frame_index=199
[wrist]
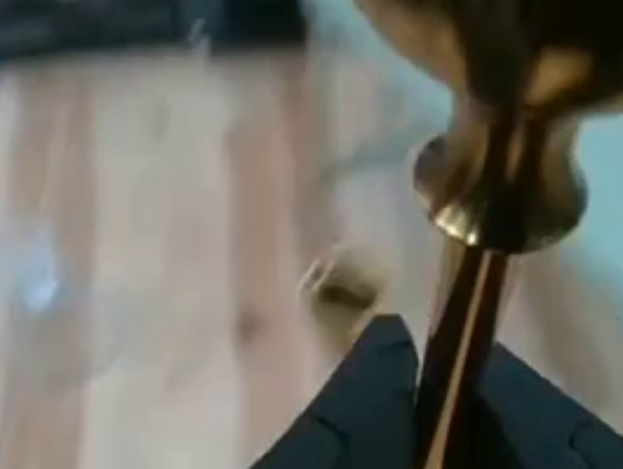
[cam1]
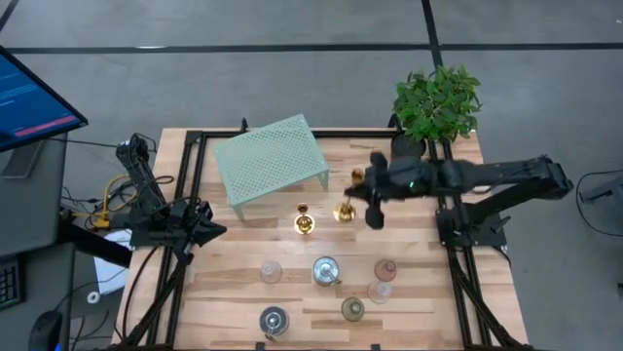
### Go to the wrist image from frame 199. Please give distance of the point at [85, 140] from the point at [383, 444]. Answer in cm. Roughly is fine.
55 centimetres

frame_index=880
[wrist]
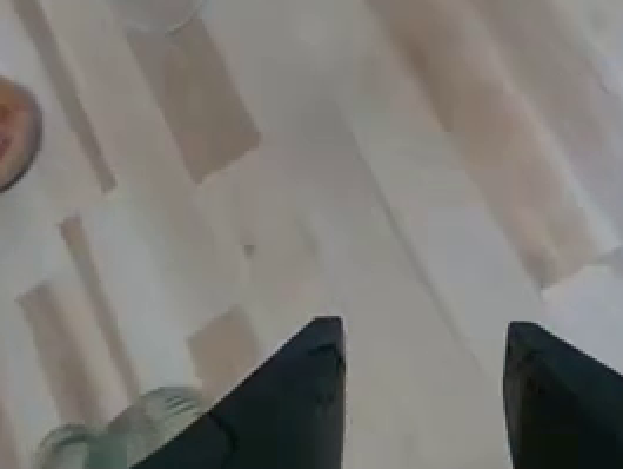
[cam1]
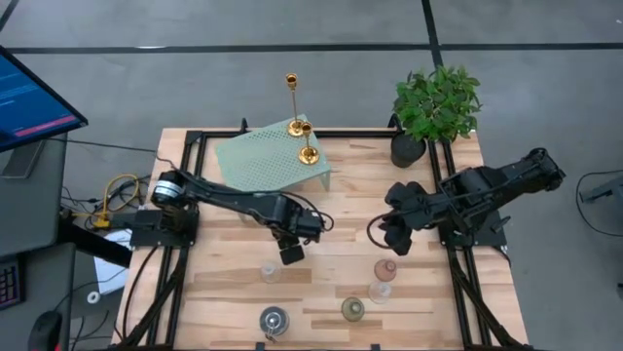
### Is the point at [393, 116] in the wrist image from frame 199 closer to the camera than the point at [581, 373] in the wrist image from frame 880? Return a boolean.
False

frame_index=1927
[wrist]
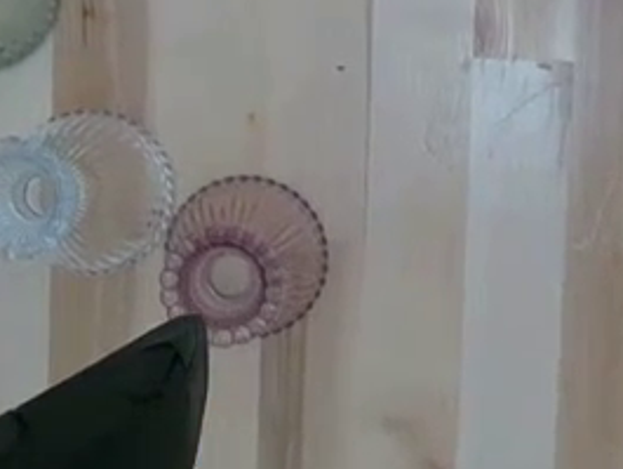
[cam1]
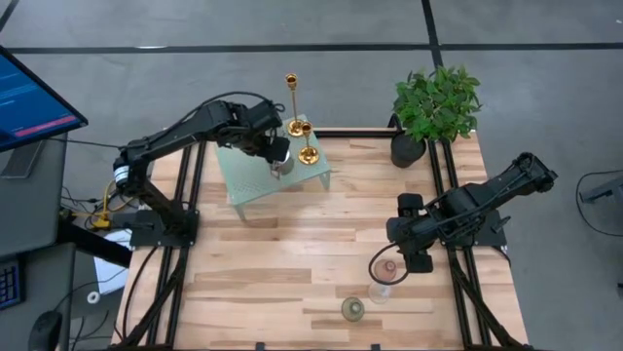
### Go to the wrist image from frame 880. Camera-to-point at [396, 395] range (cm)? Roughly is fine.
38 centimetres

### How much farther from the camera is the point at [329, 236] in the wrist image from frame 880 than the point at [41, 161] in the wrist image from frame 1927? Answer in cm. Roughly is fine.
16 centimetres

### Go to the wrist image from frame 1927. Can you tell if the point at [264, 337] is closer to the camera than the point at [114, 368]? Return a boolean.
False

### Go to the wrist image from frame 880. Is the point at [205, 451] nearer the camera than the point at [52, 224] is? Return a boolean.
True

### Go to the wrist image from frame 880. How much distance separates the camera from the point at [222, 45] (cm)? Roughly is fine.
45 centimetres

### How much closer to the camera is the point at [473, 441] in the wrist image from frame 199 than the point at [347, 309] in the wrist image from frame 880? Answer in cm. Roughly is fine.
31 centimetres

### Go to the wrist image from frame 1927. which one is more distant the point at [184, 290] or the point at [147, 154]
The point at [147, 154]

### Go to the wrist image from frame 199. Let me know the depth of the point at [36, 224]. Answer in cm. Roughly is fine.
53 centimetres

